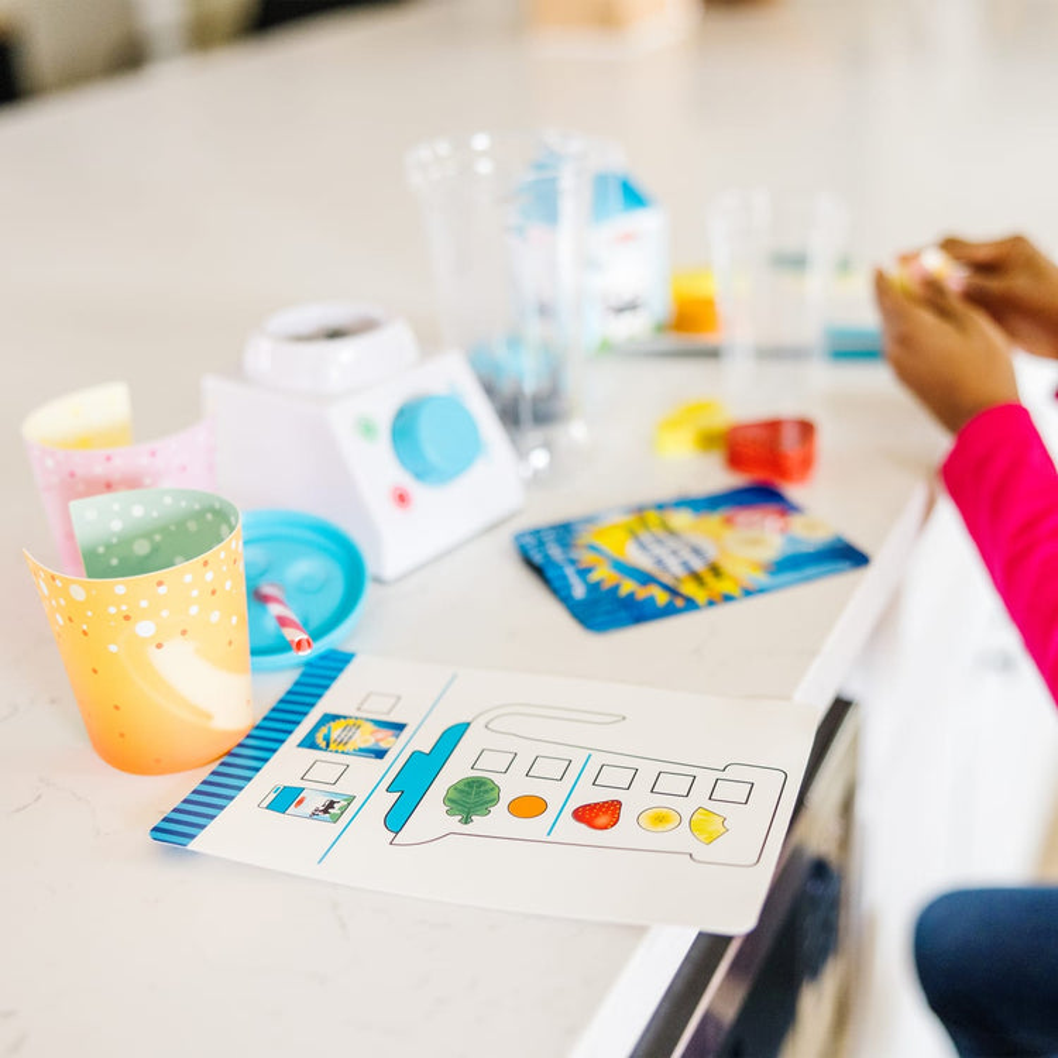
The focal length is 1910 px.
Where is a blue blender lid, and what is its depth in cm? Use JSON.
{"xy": [302, 581], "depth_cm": 74.6}
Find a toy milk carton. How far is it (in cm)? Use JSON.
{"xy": [625, 264], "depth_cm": 93.6}
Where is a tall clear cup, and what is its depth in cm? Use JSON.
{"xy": [514, 271], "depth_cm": 85.9}
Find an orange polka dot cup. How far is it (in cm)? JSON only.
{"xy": [155, 627], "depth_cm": 65.6}
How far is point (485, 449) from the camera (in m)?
0.810
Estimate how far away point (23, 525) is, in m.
0.838
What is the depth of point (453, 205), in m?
0.861
